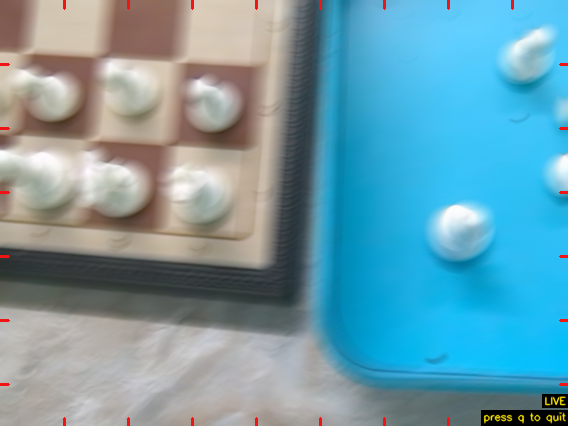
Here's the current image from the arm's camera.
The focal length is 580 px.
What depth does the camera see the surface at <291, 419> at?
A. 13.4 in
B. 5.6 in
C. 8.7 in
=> C
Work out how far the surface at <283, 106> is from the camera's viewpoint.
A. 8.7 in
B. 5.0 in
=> A
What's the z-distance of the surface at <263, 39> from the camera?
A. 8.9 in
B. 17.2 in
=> A
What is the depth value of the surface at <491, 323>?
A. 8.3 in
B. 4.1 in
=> A
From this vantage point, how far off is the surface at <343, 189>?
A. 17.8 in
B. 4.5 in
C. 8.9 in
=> C
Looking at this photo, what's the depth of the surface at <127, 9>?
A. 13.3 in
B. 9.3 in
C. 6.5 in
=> B
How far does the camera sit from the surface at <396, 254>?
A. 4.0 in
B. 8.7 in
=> B
